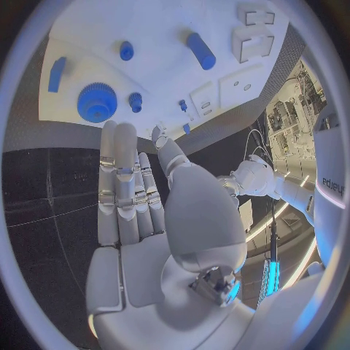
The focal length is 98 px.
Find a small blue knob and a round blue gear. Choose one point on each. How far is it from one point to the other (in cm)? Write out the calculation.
Small blue knob: at (136, 101), depth ≈ 13.0 cm
Round blue gear: at (96, 102), depth ≈ 9.2 cm
Difference across the image ≈ 4.5 cm
Depth difference = 13.0 − 9.2 = 3.8 cm
Distance = √(difference across the image² + depth difference²) = √(4.5² + 3.8²) = 5.9 cm
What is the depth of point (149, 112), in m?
0.19
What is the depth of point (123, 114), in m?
0.16
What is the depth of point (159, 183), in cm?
105.2
